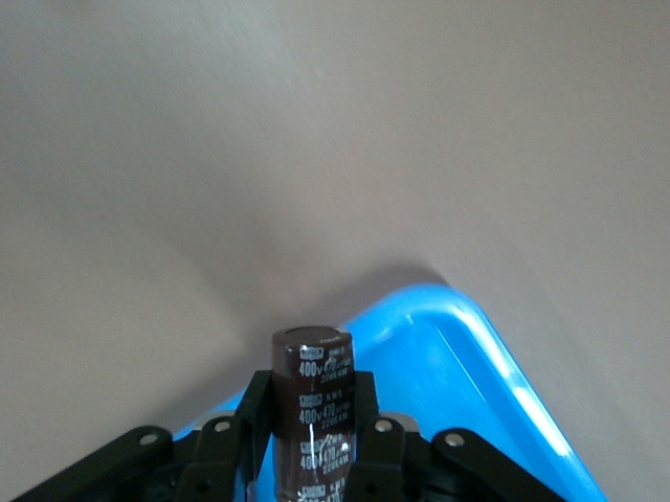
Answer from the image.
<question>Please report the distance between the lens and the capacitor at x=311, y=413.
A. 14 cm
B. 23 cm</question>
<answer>A</answer>
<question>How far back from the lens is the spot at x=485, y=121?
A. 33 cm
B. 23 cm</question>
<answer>B</answer>
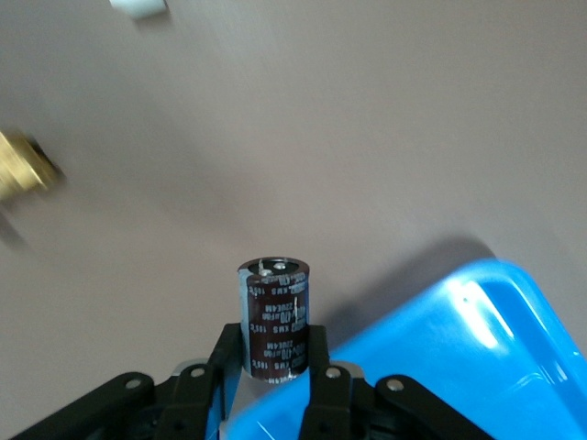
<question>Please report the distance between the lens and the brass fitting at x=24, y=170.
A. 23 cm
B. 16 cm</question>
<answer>A</answer>
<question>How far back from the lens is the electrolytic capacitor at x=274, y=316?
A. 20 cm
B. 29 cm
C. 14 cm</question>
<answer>C</answer>
